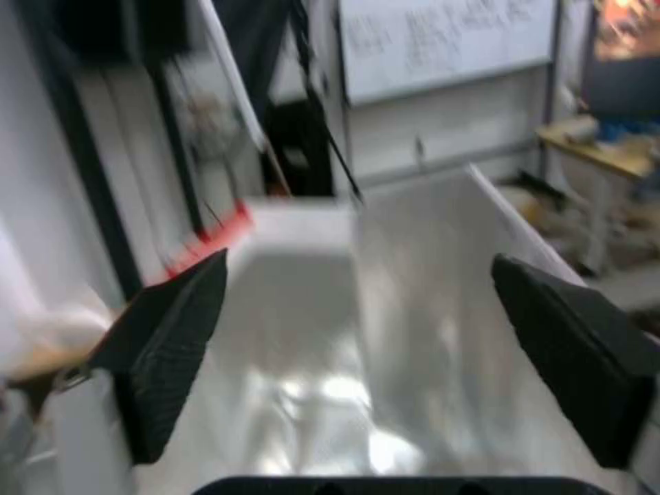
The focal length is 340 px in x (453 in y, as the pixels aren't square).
the spot at pixel 445,94 to the spot at pixel 306,224 dist (mm) = 2667
the spot at pixel 614,408 camera distance (mm) = 74
the spot at pixel 445,94 depth value (mm) = 2644
greater camera distance (the spot at pixel 400,140, the spot at pixel 149,82) = spot at pixel 400,140
